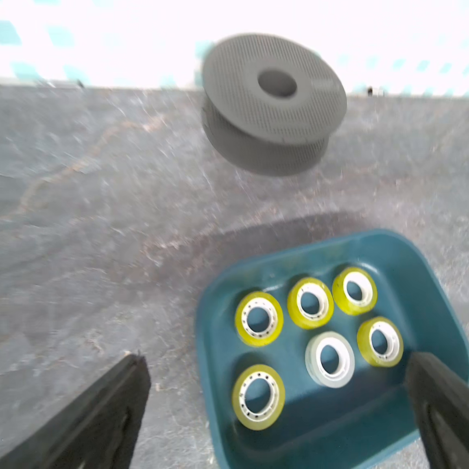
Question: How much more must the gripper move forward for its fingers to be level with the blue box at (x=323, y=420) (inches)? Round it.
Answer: 3 inches from the fingertips.

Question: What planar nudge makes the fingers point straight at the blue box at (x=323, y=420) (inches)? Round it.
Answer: Just 2 inches to the right and 8 inches down.

